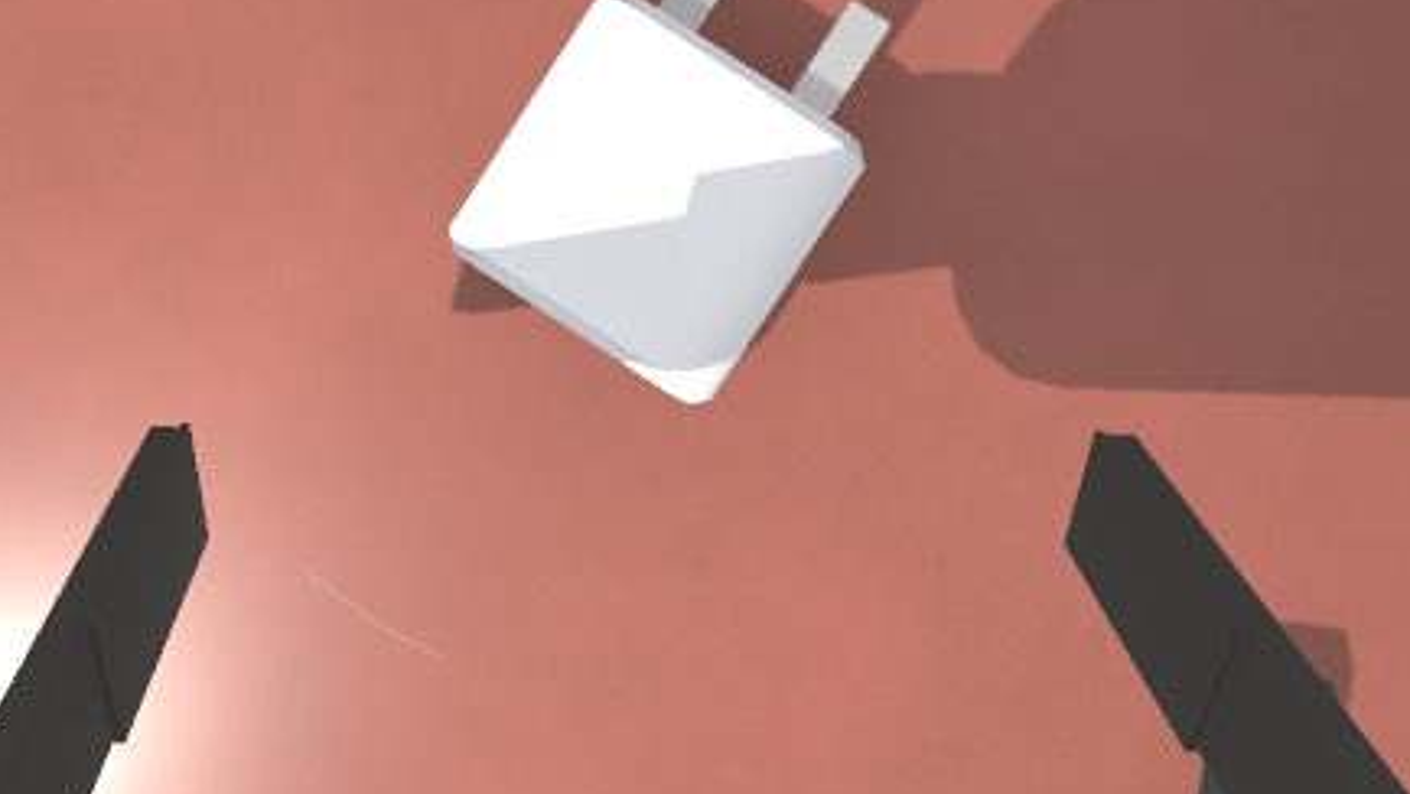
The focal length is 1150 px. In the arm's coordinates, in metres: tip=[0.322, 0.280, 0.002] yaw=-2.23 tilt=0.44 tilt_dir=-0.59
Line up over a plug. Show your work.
Plug: at (669, 177)
Spot straight below the gripper: (627, 421)
Gap right in the picture: about 0.004 m
Gap up in the picture: about 0.036 m
Picture right, in the arm's axes = (cos(yaw), sin(yaw)) = (cos(-2.23), sin(-2.23)) = (-0.612, -0.790)
Picture up, in the arm's axes = (-sin(yaw), cos(yaw)) = (0.790, -0.612)
Move = gap right * picture right + gap up * picture up = 0.004 * (-0.612, -0.790) + 0.036 * (0.790, -0.612) = (0.026, -0.025) m
New position = tip + move = (0.322, 0.280) + (0.026, -0.025) = (0.348, 0.255) m
Length of the move = sqrt(0.026^2 + (-0.025)^2) = 0.036 m
Lined up before moving (within 0.02 m)? 0.036 >= 0.02, so no
